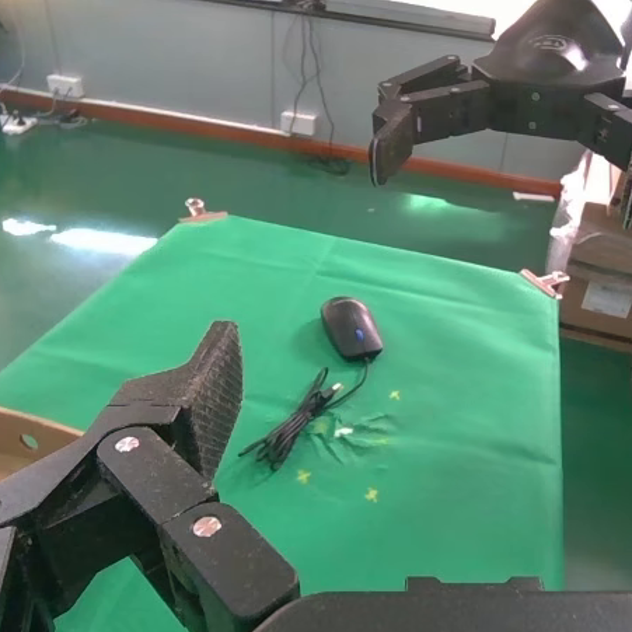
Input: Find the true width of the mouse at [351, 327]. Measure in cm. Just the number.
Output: 5.7
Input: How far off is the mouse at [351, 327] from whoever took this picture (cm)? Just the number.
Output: 69.5
